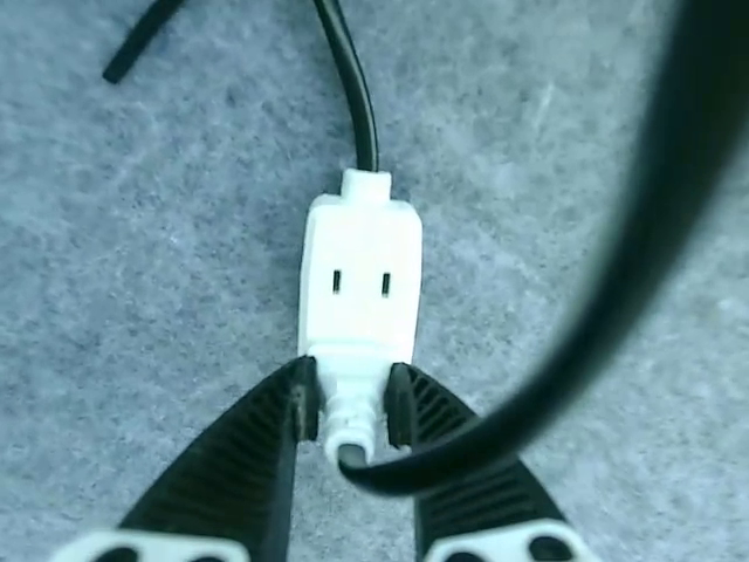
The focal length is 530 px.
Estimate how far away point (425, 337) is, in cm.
15.0
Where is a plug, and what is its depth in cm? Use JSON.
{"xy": [359, 286], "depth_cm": 12.7}
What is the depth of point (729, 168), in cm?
13.7
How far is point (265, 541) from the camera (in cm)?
7.8
